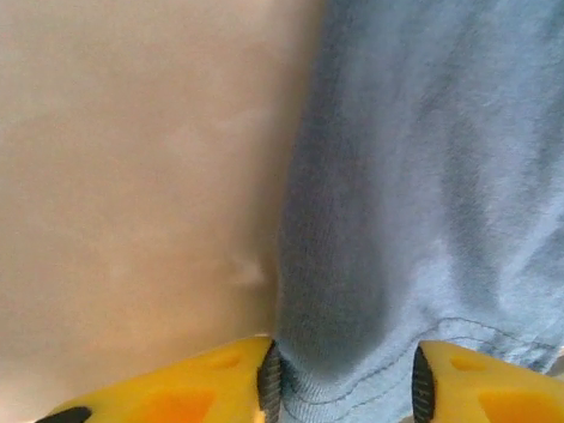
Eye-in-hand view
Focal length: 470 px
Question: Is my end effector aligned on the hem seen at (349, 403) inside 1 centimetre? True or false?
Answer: False

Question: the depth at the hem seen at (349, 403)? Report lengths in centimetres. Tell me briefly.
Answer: About 11.1 centimetres from the camera.

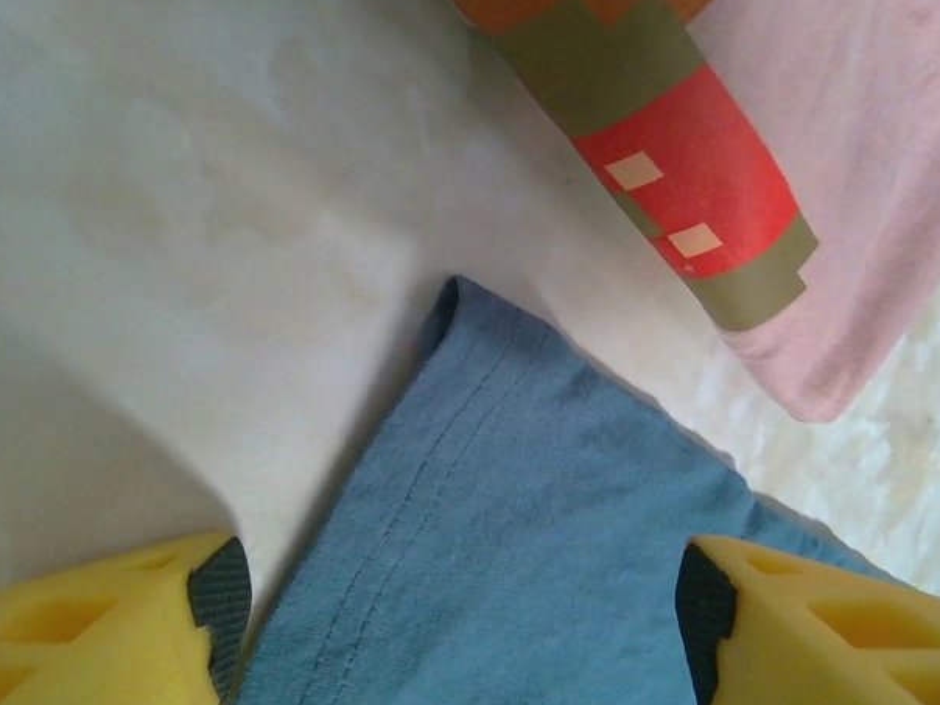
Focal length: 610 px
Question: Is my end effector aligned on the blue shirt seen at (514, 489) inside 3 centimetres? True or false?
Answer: True

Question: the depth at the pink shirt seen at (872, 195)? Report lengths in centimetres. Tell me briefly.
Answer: About 12.4 centimetres from the camera.

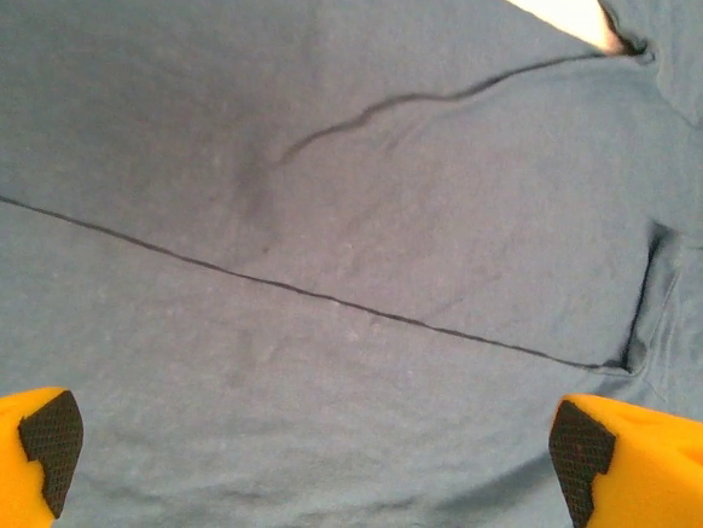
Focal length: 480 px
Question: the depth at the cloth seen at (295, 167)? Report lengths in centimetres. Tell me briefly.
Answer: About 22.6 centimetres from the camera.

